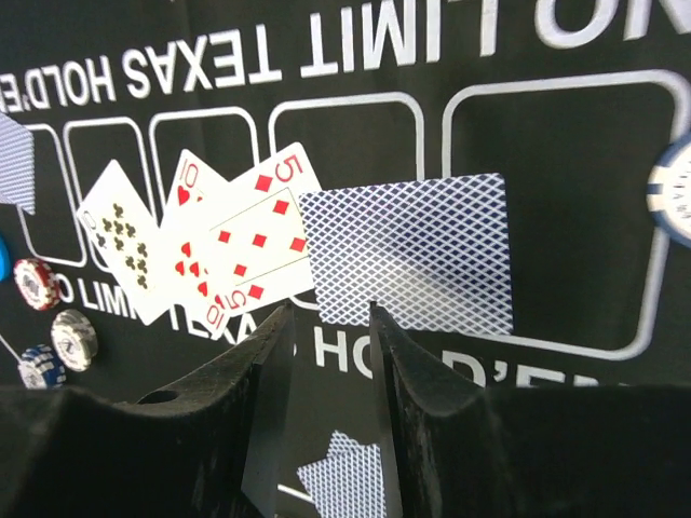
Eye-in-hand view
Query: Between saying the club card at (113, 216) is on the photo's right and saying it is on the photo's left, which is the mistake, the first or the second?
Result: the first
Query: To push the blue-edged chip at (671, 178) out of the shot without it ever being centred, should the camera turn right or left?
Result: left
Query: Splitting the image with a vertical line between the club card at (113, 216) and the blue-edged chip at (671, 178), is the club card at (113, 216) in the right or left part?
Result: left
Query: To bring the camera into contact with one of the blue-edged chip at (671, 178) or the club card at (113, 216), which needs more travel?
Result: the club card
